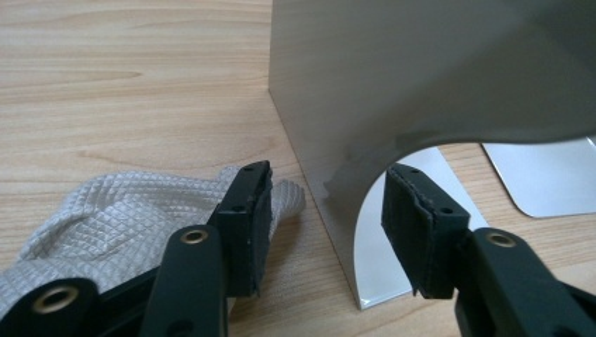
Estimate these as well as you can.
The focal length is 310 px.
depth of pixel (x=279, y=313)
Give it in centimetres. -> 12.6 cm
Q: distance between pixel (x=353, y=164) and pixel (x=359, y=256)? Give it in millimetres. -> 68 mm
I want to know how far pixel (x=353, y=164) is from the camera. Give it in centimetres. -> 9.2 cm
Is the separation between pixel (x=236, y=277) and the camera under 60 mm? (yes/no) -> no
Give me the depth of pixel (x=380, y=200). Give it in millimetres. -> 161 mm
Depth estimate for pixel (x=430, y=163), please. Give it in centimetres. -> 17.9 cm
